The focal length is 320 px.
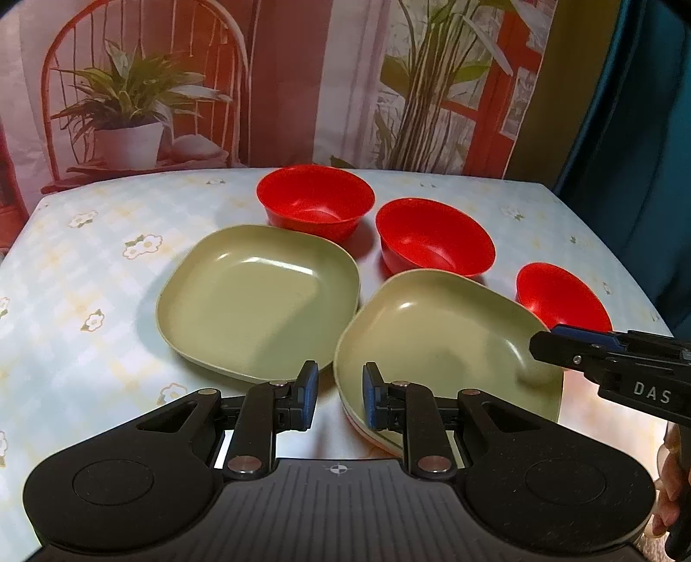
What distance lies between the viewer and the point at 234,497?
4.9 cm

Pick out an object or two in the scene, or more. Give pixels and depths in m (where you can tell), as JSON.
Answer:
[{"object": "printed backdrop", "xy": [280, 87], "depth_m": 0.427}, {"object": "table", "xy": [86, 281], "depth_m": 0.254}, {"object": "dark curtain", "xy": [638, 151]}]

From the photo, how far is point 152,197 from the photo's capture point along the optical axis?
364 millimetres

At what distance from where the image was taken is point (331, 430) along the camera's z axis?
20.0 cm

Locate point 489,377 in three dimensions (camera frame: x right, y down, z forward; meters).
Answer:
(0.102, 0.058, 0.198)

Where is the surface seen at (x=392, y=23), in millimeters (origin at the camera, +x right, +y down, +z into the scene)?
(82, -410, 361)

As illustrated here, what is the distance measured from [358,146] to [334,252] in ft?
1.091

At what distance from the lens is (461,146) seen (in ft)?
1.728

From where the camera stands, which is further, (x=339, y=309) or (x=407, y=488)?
(x=339, y=309)

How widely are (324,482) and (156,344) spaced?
22.1cm

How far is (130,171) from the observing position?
1.522ft

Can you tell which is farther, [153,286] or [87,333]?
[153,286]

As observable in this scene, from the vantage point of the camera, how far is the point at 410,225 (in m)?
0.326

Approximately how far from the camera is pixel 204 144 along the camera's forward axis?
47.4 cm

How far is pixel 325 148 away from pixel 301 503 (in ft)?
1.814

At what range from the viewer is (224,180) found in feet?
1.327

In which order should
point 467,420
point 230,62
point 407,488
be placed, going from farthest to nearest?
point 230,62 > point 467,420 > point 407,488

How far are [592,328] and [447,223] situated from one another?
0.191 metres
